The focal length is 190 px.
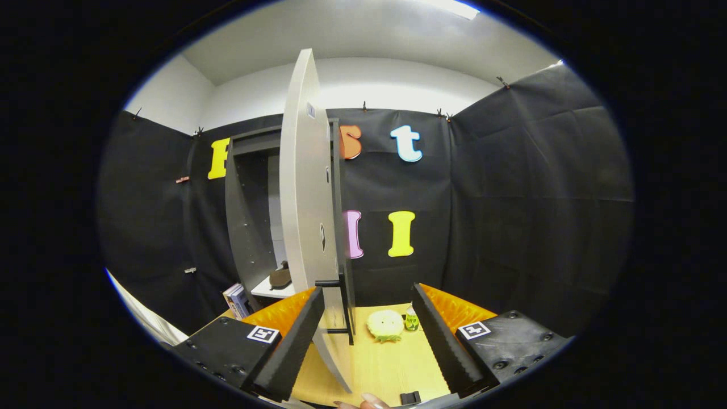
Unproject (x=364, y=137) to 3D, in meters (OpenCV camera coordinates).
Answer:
(-0.020, -0.469, 0.953)

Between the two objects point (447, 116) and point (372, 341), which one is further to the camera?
point (447, 116)

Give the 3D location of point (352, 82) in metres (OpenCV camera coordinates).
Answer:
(-0.101, -0.992, 0.954)

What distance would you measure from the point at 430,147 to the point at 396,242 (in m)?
0.655

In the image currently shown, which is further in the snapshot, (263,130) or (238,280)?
(238,280)

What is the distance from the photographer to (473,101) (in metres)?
0.996

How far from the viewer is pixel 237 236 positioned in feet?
1.681

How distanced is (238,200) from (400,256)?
853mm

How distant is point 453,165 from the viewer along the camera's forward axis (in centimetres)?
97.3

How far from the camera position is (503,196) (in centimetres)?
65.8

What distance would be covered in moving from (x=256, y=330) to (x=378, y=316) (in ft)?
2.493

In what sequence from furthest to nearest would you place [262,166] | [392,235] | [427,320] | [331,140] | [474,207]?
[392,235] > [474,207] > [262,166] > [331,140] > [427,320]

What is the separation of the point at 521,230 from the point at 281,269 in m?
0.960

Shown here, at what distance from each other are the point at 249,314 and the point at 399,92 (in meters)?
1.680

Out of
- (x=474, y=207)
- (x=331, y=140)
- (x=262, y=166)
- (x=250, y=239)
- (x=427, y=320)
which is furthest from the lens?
(x=474, y=207)

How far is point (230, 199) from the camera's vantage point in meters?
0.489

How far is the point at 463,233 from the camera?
91.1 centimetres

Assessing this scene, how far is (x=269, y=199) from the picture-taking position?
75.8 cm

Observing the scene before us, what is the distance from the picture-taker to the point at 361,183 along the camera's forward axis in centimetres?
96.7

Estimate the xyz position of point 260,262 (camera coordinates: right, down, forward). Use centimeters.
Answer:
(-42.8, 23.3, 63.3)

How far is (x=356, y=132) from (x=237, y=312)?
1.215 metres

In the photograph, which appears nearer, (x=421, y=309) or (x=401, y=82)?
(x=421, y=309)

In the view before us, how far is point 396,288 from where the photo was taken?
1.019 metres
